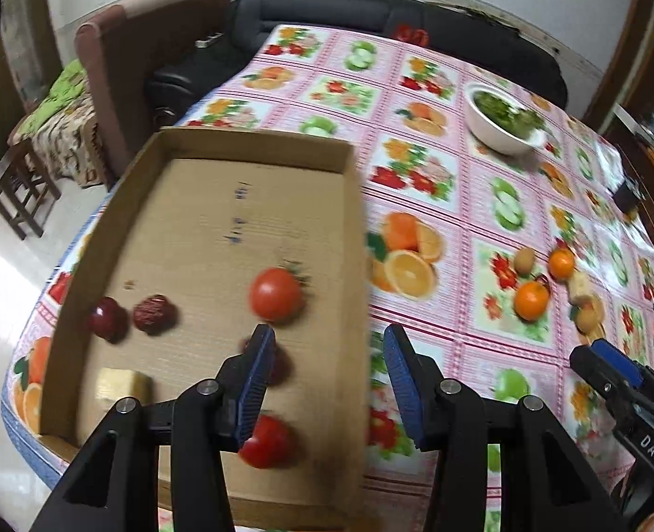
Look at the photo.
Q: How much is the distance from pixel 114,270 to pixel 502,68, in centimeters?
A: 164.9 centimeters
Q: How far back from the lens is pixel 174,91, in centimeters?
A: 94.5 centimeters
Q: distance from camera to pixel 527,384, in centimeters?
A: 18.8 centimeters
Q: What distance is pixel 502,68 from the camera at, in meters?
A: 0.996 meters
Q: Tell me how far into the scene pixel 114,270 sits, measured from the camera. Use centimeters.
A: 19.4 centimeters
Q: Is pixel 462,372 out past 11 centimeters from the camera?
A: Yes
